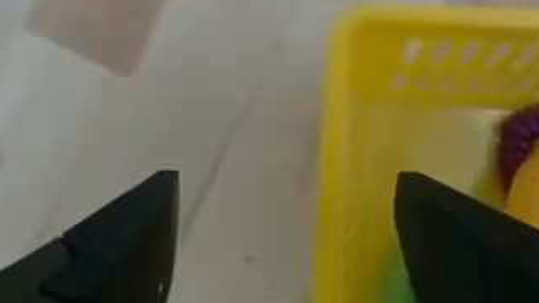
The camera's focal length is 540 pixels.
Query: aligned with the yellow bin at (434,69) within 33 millimetres? Yes or no?
Result: no
Query: From the tips of the fingers, how far forward along the approach axis is the yellow bin? A rough figure will do. Say it as you would aloud.
Result: fifty-one millimetres
